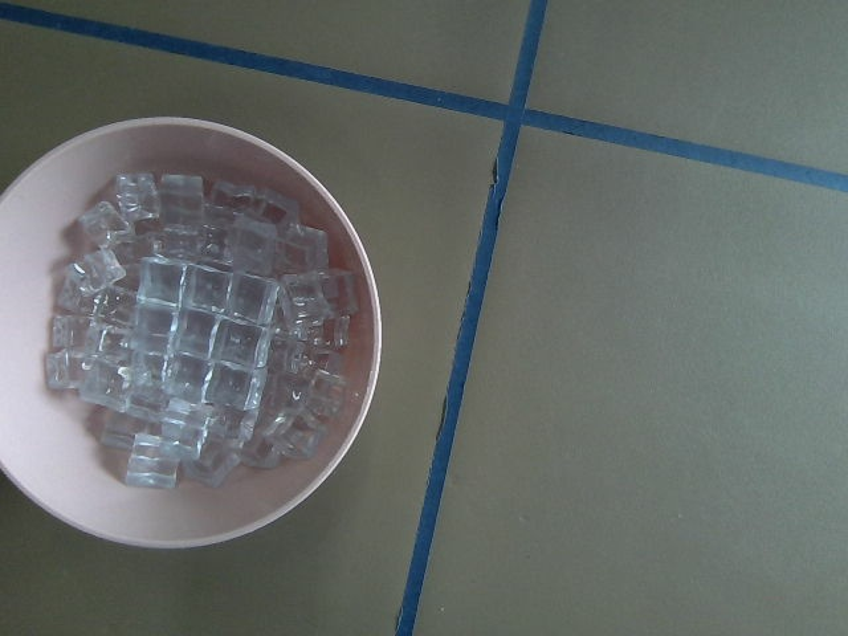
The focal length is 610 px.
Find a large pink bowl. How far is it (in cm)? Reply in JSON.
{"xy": [51, 456], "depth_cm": 31.5}
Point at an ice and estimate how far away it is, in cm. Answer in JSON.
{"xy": [107, 228], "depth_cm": 33.2}
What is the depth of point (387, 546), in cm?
38.1
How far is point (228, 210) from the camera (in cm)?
33.6
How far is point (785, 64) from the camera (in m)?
0.376
